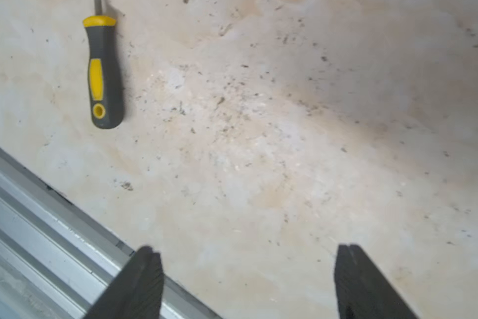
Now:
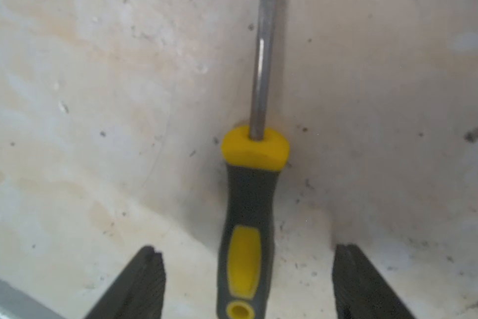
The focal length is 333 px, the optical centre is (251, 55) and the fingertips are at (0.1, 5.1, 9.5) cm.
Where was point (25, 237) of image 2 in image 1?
[16, 115]
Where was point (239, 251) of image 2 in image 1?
[94, 72]
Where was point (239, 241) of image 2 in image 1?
[93, 66]
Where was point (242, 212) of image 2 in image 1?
[94, 52]
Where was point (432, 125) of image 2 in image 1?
out of view
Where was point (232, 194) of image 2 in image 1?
[89, 43]
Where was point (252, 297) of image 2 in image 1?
[102, 99]
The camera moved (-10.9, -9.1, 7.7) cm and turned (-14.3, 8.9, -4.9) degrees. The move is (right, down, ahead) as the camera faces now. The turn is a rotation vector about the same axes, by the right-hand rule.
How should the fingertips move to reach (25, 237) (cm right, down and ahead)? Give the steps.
In image 1: (16, 115)
Lens distortion: small
Without the rotation = (16, 115) rotated by (14.3, -8.9, 4.9) degrees = (-71, 8)
Parallax in y = 8 − 237 = -229 px
Pixels from centre = 8 − 55 = -47 px
Depth = (focal length × move down − pixels from centre × move ahead) ÷ parallax = (333 × (-9.1) − (-47) × 7.7) ÷ (-229) = (-3030.3 − (-361.9)) ÷ (-229) = -2668.4 ÷ (-229) = 11.7 cm
Right of the camera ≈ -7.9 cm
Down from the camera ≈ 6.0 cm
Offset = (right, down, depth) − fingertips = (-7.9, 6.0, 11.7) − (0.1, 5.1, 9.5) = (-8.0, 0.9, 2.2) cm
Is that point where the fingertips would close? no
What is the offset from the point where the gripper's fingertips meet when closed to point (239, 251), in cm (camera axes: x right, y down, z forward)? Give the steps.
In image 1: (94, 72)
Lens distortion: small
Without the rotation = (94, 72) rotated by (14.3, -8.9, 4.9) degrees = (23, -32)
Parallax in y = -32 − 251 = -283 px
Pixels from centre = -32 − 55 = -87 px
Depth = (focal length × move down − pixels from centre × move ahead) ÷ parallax = (333 × (-9.1) − (-87) × 7.7) ÷ (-283) = (-3030.3 − (-669.9)) ÷ (-283) = -2360.4 ÷ (-283) = 8.3 cm
Right of the camera ≈ -0.3 cm
Down from the camera ≈ 4.6 cm
Offset = (right, down, depth) − fingertips = (-0.3, 4.6, 8.3) − (0.1, 5.1, 9.5) = (-0.4, -0.5, -1.2) cm
Is that point where the fingertips would close? yes
